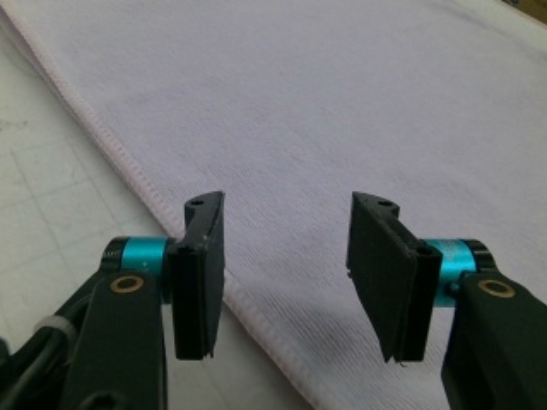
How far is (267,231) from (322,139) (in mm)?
67

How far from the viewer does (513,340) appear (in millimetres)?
59

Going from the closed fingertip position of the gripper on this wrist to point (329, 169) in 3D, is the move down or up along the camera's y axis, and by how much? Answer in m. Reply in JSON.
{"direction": "up", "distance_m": 0.024}

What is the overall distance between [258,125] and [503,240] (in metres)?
0.12

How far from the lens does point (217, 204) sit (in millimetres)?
93

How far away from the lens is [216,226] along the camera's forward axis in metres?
0.08

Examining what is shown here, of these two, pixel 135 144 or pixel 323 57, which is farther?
pixel 323 57

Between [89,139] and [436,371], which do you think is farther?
[89,139]

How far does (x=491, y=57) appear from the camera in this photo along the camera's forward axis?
31.1cm

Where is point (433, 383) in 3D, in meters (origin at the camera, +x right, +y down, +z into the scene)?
(0.050, 0.056, 0.118)

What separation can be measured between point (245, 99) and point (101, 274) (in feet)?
0.45

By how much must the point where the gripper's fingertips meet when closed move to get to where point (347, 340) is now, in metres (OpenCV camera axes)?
(0.021, 0.037, 0.009)

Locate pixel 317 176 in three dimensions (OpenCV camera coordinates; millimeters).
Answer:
(19, -13, 168)

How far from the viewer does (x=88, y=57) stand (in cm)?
18.0

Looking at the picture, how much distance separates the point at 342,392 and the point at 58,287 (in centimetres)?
9.1

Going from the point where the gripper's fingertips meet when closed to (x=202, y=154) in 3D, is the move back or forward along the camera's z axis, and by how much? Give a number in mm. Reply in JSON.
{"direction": "forward", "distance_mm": 44}

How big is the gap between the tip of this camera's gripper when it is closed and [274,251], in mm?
25

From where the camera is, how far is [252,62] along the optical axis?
0.705ft

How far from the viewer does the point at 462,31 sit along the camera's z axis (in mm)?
333

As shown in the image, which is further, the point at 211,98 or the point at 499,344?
the point at 211,98

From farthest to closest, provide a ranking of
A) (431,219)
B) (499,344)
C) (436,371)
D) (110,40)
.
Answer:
(110,40)
(431,219)
(436,371)
(499,344)

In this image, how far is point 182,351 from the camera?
0.238ft

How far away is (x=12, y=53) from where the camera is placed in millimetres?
168

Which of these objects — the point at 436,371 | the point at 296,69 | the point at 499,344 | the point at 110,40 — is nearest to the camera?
the point at 499,344

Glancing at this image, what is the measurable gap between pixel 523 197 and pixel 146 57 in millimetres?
211

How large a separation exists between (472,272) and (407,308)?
1.6cm

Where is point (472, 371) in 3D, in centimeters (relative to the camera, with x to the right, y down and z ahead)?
(3.6, 3.0, 6.8)
